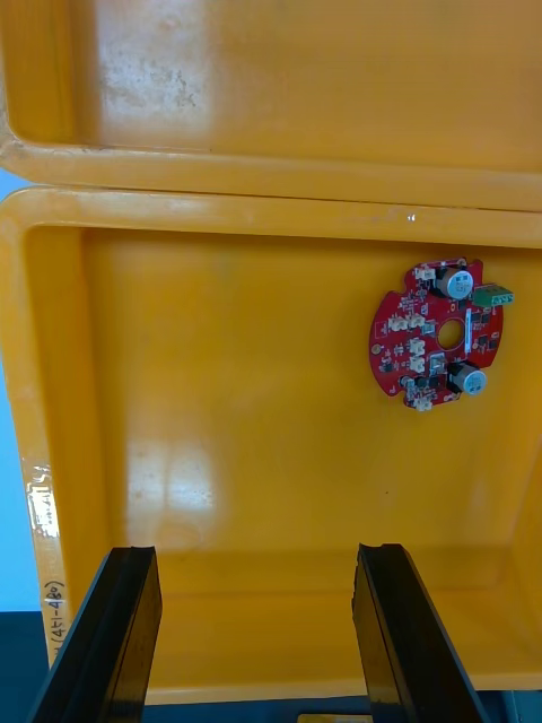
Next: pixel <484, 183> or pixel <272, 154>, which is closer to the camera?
Pixel <484, 183> is the nearer one.
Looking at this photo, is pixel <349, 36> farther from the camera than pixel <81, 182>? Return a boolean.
True
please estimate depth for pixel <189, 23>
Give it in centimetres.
Looks like 21.1 cm.
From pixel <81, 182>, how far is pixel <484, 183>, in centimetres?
Just about 16.4 cm.
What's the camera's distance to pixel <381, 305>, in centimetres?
25.3 cm.
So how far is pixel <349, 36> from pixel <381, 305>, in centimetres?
I get 13.7 cm.
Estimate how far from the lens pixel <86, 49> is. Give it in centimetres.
Depth: 21.2 cm.
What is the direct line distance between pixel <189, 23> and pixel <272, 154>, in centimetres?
~7.1 cm
